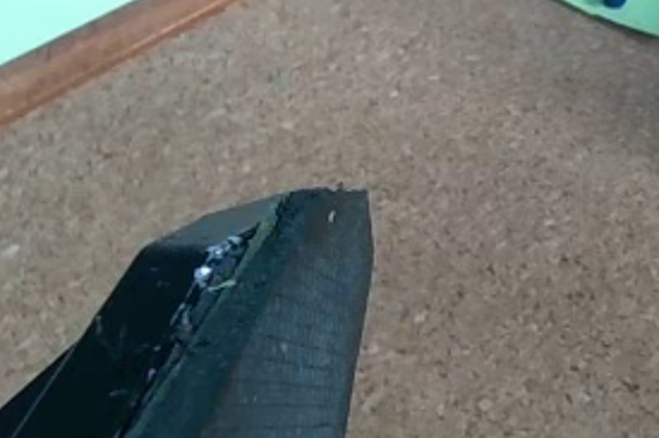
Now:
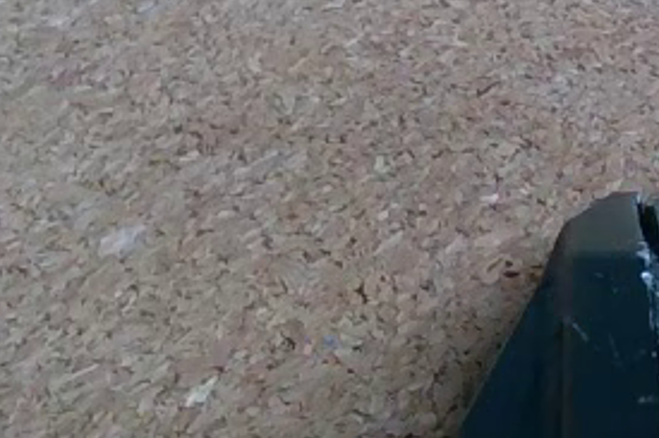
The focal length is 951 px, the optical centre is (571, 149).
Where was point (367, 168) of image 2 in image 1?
[482, 207]
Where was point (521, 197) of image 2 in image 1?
[566, 221]
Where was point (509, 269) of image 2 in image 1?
[564, 257]
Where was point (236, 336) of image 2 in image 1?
[432, 291]
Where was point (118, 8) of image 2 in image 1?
[320, 117]
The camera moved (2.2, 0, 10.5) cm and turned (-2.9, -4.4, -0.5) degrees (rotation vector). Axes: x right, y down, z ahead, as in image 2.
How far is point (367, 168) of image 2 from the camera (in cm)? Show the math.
Same point in image 1: (482, 207)
Lens distortion: small
Corrected for the turn = (482, 207) rotated by (2.9, 4.4, 0.5) degrees = (555, 158)
Parallax in x = 555 - 367 = 188 px
Pixels from centre = 555 - 571 = -16 px
Depth = (focal length * move right - pixels from centre * move ahead) / parallax = (951 * 2.2 - (-16) * 10.5) / 188 = (2092.2 - (-168)) / 188 = 2260.2 / 188 = 12.0 cm
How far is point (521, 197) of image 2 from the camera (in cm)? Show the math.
Same point in image 1: (566, 221)
Lens distortion: small
Corrected for the turn = (566, 221) rotated by (2.9, 4.4, 0.5) degrees = (639, 173)
Parallax in x = 639 - 521 = 118 px
Pixels from centre = 639 - 571 = 68 px
Depth = (focal length * move right - pixels from centre * move ahead) / parallax = (951 * 2.2 - 68 * 10.5) / 118 = (2092.2 - 714) / 118 = 1378.2 / 118 = 11.7 cm
